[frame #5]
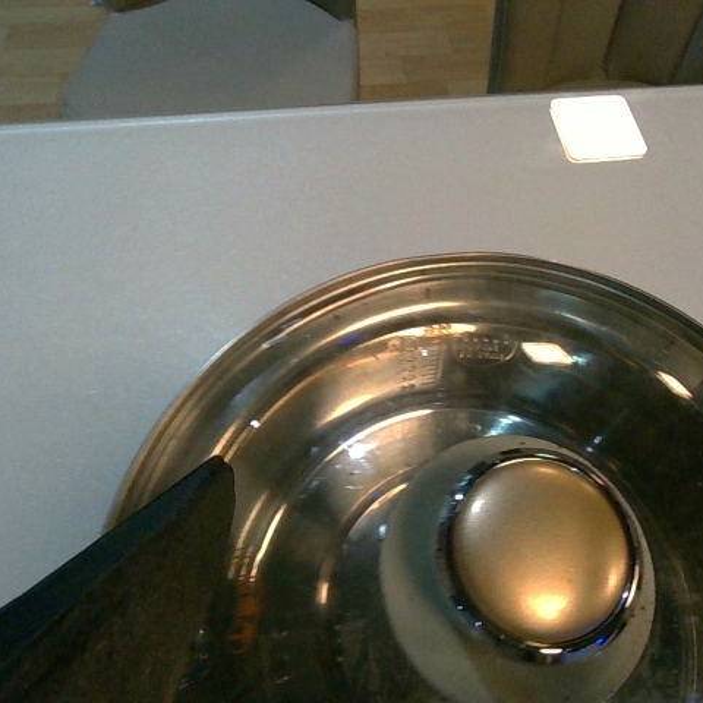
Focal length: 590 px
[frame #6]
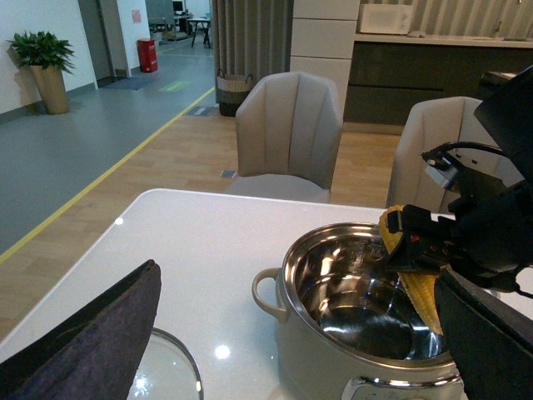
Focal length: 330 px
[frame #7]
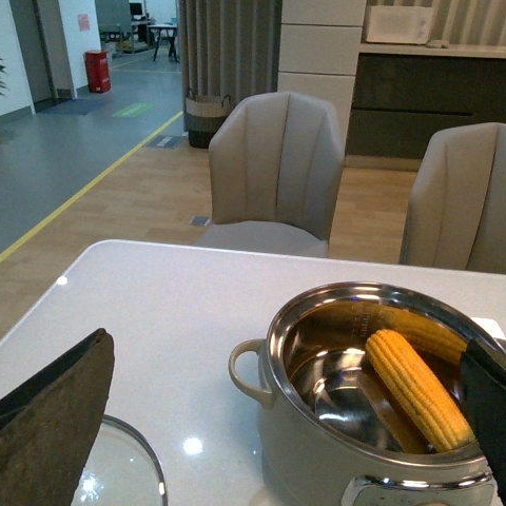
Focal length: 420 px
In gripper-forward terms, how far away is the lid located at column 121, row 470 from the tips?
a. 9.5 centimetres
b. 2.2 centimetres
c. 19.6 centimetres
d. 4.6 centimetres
c. 19.6 centimetres
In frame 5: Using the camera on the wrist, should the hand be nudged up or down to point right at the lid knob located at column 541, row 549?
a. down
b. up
a. down
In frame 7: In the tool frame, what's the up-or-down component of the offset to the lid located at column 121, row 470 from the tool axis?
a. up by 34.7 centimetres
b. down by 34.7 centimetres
b. down by 34.7 centimetres
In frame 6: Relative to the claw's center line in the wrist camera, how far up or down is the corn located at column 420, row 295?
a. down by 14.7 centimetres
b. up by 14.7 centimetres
a. down by 14.7 centimetres
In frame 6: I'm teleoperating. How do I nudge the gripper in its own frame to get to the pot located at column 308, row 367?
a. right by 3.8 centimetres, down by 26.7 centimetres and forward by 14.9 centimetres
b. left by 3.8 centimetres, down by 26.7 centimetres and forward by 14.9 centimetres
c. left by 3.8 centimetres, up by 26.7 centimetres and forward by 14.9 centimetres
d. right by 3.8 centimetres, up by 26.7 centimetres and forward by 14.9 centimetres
a. right by 3.8 centimetres, down by 26.7 centimetres and forward by 14.9 centimetres
